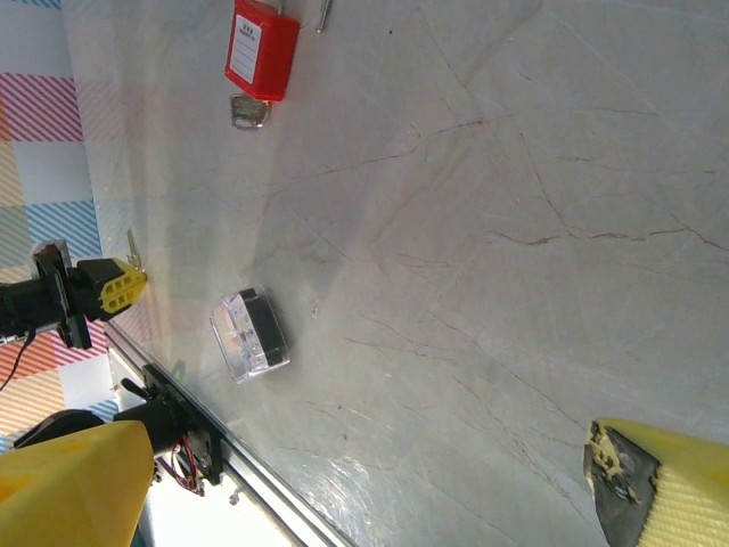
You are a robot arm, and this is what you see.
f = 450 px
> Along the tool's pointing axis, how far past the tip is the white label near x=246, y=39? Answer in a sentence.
Projected onto the approach axis, the distance from the fingertips to the white label near x=246, y=39 comes to 0.22 m.
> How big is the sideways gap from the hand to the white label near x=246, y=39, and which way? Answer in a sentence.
The lateral move that lines the hand up with the white label near x=246, y=39 is 0.07 m left.
